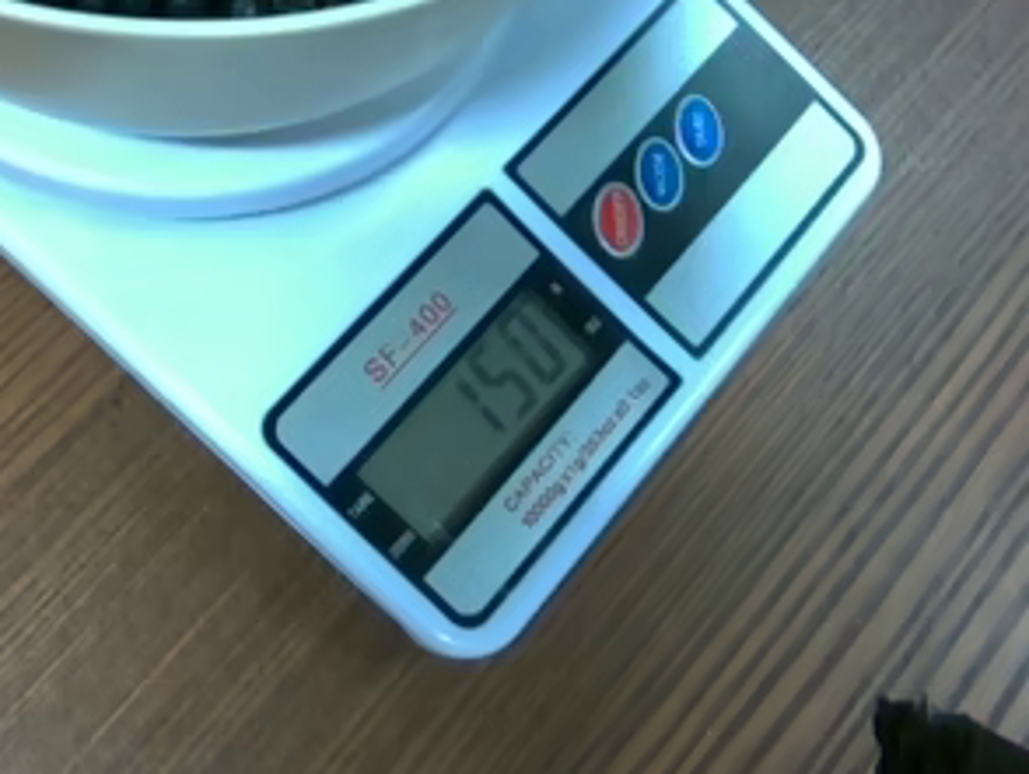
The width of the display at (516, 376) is 2.2 cm.
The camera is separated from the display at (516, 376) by 22.3 cm.
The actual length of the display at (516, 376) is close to 5.1 cm.
